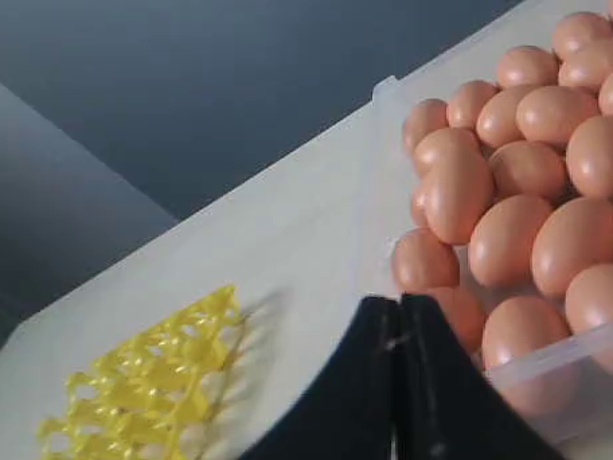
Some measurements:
required lateral move for the brown eggs at column 608, row 155: right
lens-to-brown eggs at column 608, row 155 distance: 0.35 m
